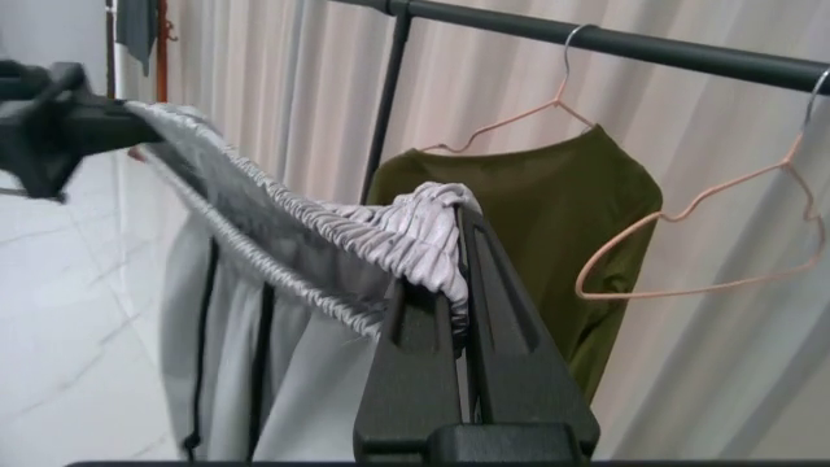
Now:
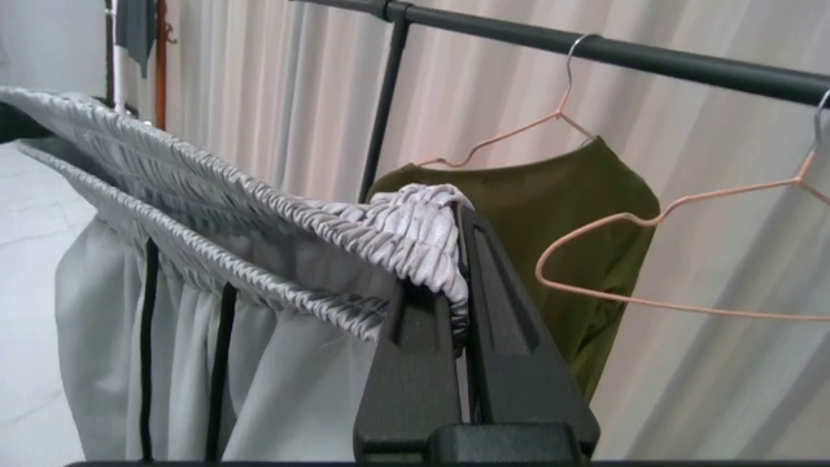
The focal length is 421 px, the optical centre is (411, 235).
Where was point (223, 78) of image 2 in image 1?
[225, 74]
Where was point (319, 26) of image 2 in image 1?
[319, 21]
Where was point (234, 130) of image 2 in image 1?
[236, 126]
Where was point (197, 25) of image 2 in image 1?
[198, 21]
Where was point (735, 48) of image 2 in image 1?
[734, 36]
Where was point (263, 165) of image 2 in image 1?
[266, 160]
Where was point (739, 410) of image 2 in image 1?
[740, 393]
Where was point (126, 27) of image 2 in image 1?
[126, 25]
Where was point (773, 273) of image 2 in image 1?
[772, 258]
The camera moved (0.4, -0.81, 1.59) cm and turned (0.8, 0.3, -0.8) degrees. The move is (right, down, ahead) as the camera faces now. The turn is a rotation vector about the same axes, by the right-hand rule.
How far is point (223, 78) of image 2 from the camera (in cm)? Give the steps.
In image 1: (225, 74)
Lens distortion: small
With the camera's turn undone = (225, 74) rotated by (-0.8, -0.3, 0.8) degrees = (226, 78)
Shift in x = 226 - 223 = 3 px, too small to triangulate
Estimated depth ≈ 219.1 cm
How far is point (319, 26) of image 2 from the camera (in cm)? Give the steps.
In image 1: (319, 21)
Lens distortion: small
With the camera's turn undone = (319, 21) rotated by (-0.8, -0.3, 0.8) degrees = (320, 27)
Shift in x = 320 - 319 = 1 px, too small to triangulate
Estimated depth ≈ 170.6 cm
